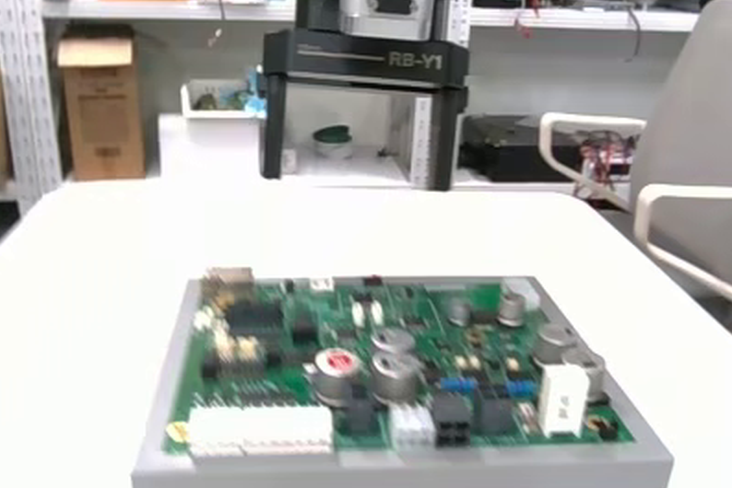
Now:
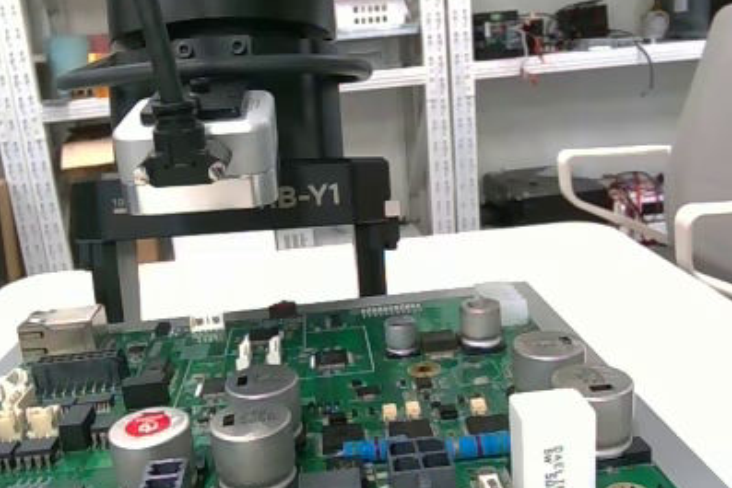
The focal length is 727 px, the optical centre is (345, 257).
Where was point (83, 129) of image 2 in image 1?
[78, 28]
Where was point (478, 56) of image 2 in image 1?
[477, 2]
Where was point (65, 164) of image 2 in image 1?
[62, 61]
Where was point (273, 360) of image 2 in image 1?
[378, 319]
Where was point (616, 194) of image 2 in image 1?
[587, 151]
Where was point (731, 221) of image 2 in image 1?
[686, 202]
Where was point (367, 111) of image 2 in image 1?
hidden
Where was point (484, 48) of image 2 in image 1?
out of view
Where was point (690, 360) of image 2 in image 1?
[634, 329]
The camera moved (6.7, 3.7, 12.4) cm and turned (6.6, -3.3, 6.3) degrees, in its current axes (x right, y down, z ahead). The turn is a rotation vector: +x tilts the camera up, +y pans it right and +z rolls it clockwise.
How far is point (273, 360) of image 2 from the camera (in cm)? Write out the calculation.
Same point in image 1: (378, 319)
Lens distortion: small
Without the rotation = (378, 319) rotated by (-6.6, 3.3, -6.3) degrees = (432, 398)
Disparity in x = 432 - 273 = 159 px
Pixels from centre = 432 - 345 = 87 px
Depth = (focal length * move right - pixels from centre * move ahead) / disparity = (727 * 6.7 - 87 * 12.4) / 159 = (4870.9 - 1078.8) / 159 = 3792.1 / 159 = 23.8 cm
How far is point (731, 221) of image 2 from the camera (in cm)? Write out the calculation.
Same point in image 1: (686, 202)
Lens distortion: small
Without the rotation = (686, 202) rotated by (-6.6, 3.3, -6.3) degrees = (733, 245)
Disparity in y = 245 - 221 = 24 px
Pixels from centre = 245 - 257 = -12 px
Depth = (focal length * move down - pixels from centre * move ahead) / disparity = (727 * 3.7 - (-12) * 12.4) / 24 = (2689.9 - (-148.8)) / 24 = 2838.7 / 24 = 118.3 cm
